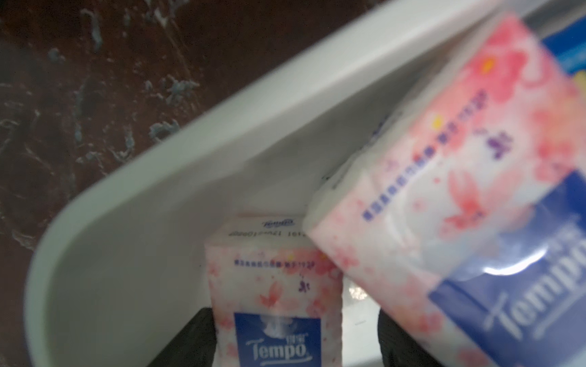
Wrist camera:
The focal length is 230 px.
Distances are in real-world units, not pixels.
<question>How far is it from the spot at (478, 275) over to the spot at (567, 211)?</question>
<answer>The distance separating the spot at (478, 275) and the spot at (567, 211) is roughly 1.8 cm.</answer>
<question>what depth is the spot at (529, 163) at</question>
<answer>By my estimate, the spot at (529, 163) is 3.9 cm from the camera.</answer>
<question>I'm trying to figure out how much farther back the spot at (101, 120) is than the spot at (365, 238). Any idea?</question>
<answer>Relative to the camera, the spot at (101, 120) is deeper than the spot at (365, 238) by 7.0 cm.</answer>
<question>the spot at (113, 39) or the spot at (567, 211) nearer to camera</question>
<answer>Of the two, the spot at (113, 39) and the spot at (567, 211), the one nearest the camera is the spot at (567, 211).</answer>
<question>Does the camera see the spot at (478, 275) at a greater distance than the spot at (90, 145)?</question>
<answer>Nope.</answer>
